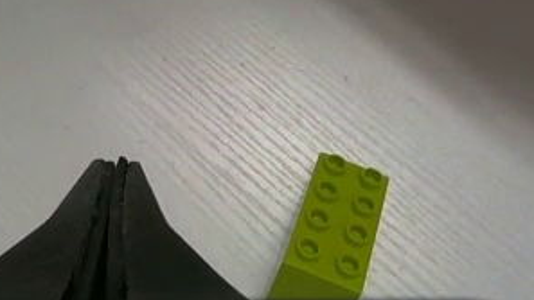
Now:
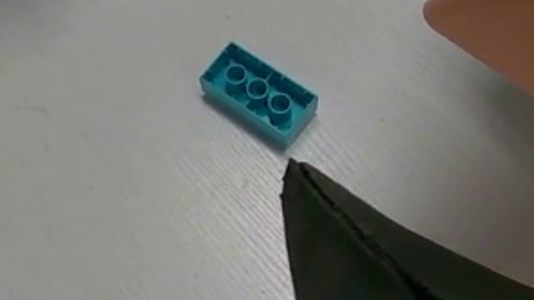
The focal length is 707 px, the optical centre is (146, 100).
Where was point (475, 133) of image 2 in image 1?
out of view
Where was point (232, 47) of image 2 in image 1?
out of view
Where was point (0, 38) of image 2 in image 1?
out of view
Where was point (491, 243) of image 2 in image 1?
out of view
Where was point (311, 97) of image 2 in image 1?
out of view
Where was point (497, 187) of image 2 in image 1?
out of view
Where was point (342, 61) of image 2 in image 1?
out of view
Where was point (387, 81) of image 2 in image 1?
out of view
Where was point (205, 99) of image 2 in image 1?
out of view
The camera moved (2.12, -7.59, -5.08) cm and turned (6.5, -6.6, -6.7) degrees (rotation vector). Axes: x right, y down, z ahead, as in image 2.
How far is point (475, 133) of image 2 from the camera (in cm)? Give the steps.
In image 1: out of view, so can't triangulate
Depth by eye ≈ 40.0 cm
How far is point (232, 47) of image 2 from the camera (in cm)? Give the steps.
In image 1: out of view, so can't triangulate
Depth by eye ≈ 42.7 cm
